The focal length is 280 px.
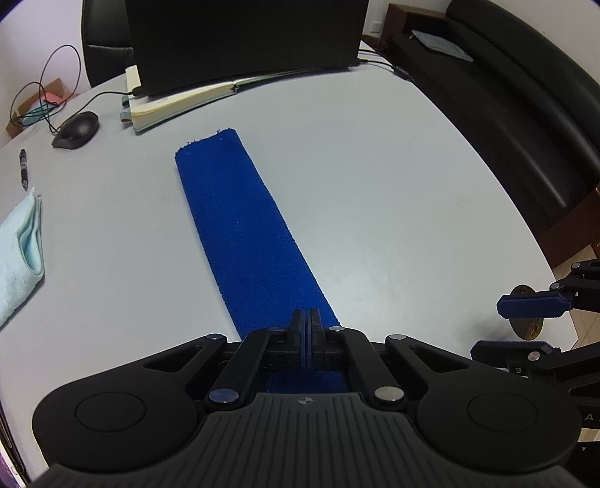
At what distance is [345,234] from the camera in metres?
0.248

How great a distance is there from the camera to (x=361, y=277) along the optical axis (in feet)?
0.760

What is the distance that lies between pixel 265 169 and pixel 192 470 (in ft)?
0.885

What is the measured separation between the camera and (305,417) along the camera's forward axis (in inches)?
2.07

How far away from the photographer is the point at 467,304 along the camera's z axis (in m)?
0.225

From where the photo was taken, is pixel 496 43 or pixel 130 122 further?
pixel 496 43

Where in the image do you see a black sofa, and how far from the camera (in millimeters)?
[525, 113], 1119 millimeters

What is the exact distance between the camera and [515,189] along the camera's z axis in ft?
3.479

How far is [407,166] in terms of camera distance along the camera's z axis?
0.291 m

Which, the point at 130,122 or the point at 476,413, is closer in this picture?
the point at 476,413

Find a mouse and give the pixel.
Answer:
(77,130)

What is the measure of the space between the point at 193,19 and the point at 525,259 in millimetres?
470

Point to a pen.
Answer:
(23, 169)

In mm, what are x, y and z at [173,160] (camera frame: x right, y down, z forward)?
(-150, -98, 279)

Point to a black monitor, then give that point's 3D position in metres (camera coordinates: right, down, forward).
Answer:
[244,38], at (-0.079, -0.262, 0.275)

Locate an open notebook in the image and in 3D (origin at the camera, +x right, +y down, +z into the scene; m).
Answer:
[188, 101], at (-0.154, -0.188, 0.306)

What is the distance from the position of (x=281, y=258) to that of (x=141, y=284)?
12.9 centimetres

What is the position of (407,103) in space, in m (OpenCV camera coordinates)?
(0.144, -0.208, 0.349)

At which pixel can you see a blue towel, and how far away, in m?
(244, 229), 0.224 m

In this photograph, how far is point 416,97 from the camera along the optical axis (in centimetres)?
36.0

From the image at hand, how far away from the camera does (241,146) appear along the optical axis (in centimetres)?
26.5

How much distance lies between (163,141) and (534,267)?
18.22 inches

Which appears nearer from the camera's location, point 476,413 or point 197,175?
point 476,413
